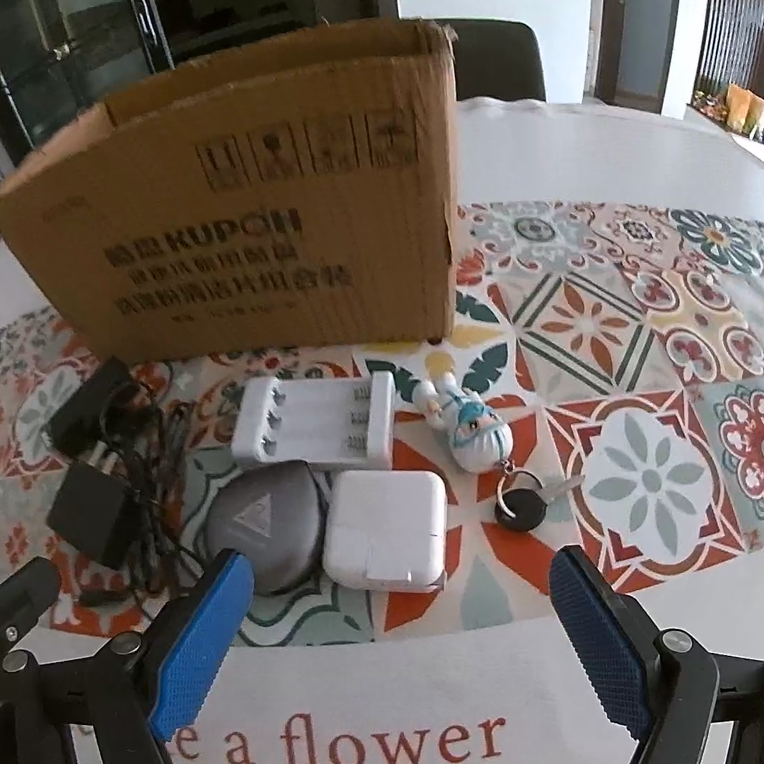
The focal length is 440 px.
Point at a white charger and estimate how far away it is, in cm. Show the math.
Pixel: (386, 523)
Edge pixels: (383, 590), (386, 471)
Apparent size = sqrt((386 - 383)^2 + (590 - 471)^2) = 119 px
Physical size: about 4.5 cm
Distance from the camera = focal length * physical size / apparent size = 440 * 4.5 / 119 = 16.6 cm
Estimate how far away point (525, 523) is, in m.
0.175
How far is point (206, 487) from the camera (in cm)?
20.3
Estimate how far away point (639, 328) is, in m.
0.233
